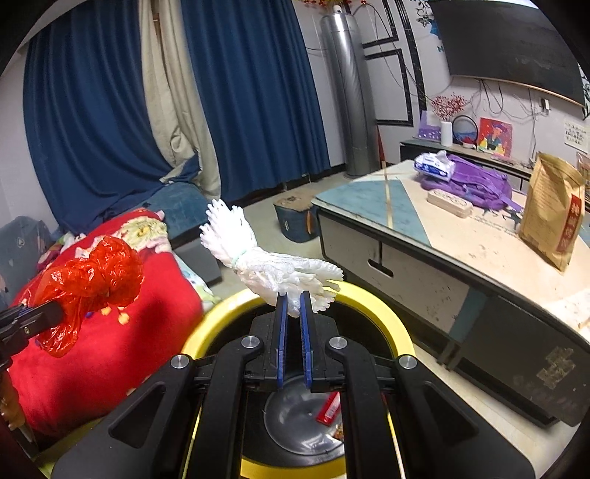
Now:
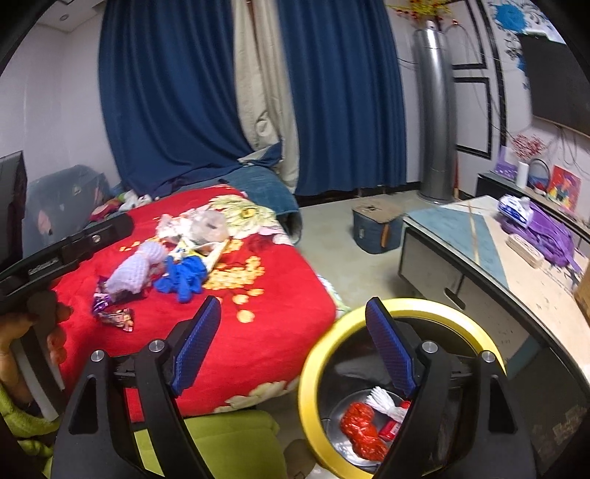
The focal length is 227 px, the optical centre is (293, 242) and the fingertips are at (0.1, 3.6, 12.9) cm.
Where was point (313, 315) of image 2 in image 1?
[177, 310]
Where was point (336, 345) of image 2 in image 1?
[211, 336]
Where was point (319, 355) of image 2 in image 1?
[193, 347]
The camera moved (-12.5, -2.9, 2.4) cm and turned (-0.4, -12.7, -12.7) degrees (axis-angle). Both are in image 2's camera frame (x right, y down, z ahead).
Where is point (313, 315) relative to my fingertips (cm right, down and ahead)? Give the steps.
In image 1: (177, 310)
Lens distortion: too large to triangulate
Depth by eye ~ 24.4 cm
Right of the camera ~ 2.3 cm
Down from the camera ~ 8.3 cm
Offset = (right, down, depth) - fingertips = (2.3, 8.3, 24.4) - (0.1, 3.6, 12.9) = (2.2, 4.7, 11.5) cm
Between the fingers? no
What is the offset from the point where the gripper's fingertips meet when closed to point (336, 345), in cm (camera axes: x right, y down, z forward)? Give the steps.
In image 1: (211, 336)
Lens distortion: too large to triangulate
Depth by eye ~ 26.5 cm
Right of the camera ~ 5.6 cm
Down from the camera ~ 13.2 cm
Offset = (right, down, depth) - fingertips = (5.6, 13.2, 26.5) - (0.1, 3.6, 12.9) = (5.5, 9.6, 13.6) cm
Between the fingers? no
